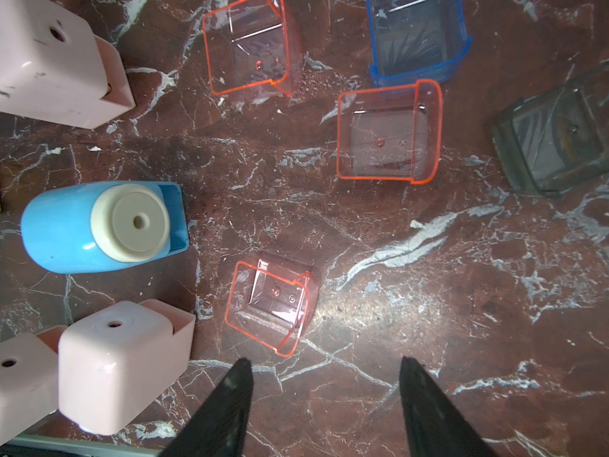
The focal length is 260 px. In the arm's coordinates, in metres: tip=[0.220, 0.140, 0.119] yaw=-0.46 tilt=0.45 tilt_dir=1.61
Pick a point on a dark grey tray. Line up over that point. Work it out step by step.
Dark grey tray: pixel (570, 131)
Spot straight below the gripper: (357, 283)
Offset right in the image ≈ 0.132 m
Offset up in the image ≈ 0.100 m
Image right, in the arm's axes = (cos(yaw), sin(yaw)) = (cos(-0.46), sin(-0.46)) = (0.896, -0.444)
Image up, in the arm's axes = (-sin(yaw), cos(yaw)) = (0.444, 0.896)
Move = offset right × image right + offset up × image up = 0.132 × (0.896, -0.444) + 0.100 × (0.444, 0.896) = (0.163, 0.031) m
Goal = tip + move = (0.220, 0.140) + (0.163, 0.031) = (0.383, 0.171) m
Distance to move = √(0.163² + 0.031²) = 0.166 m
Lined up before moving (within 0.02 m)? 0.166 ≥ 0.02, so no
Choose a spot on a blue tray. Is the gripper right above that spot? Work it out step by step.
Blue tray: pixel (416, 39)
Spot straight below the gripper: (357, 283)
Offset right in the image ≈ 0.038 m
Offset up in the image ≈ 0.162 m
Image right, in the arm's axes = (cos(yaw), sin(yaw)) = (cos(-0.46), sin(-0.46)) = (0.896, -0.444)
Image up, in the arm's axes = (-sin(yaw), cos(yaw)) = (0.444, 0.896)
Move = offset right × image right + offset up × image up = 0.038 × (0.896, -0.444) + 0.162 × (0.444, 0.896) = (0.106, 0.128) m
Goal = tip + move = (0.220, 0.140) + (0.106, 0.128) = (0.326, 0.268) m
Distance to move = √(0.106² + 0.128²) = 0.166 m
Lined up (within 0.02 m)? 0.166 ≥ 0.02, so no
